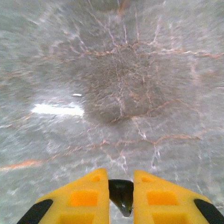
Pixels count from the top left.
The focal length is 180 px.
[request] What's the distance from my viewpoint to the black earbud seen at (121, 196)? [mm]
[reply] 88
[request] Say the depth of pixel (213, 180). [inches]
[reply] 5.6
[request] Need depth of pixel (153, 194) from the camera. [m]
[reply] 0.070
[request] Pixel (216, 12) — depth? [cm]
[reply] 8.1
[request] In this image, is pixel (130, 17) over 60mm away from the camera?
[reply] Yes
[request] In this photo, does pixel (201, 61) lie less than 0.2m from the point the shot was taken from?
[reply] Yes
